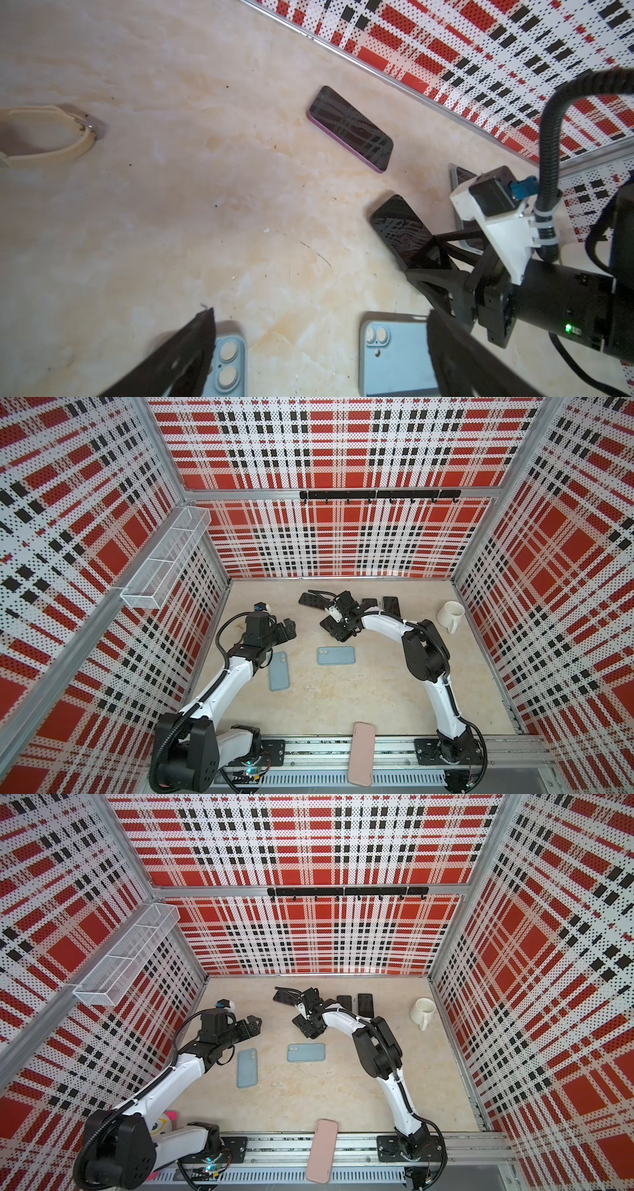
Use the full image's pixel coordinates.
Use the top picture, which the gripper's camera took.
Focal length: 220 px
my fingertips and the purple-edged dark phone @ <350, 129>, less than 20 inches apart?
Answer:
Yep.
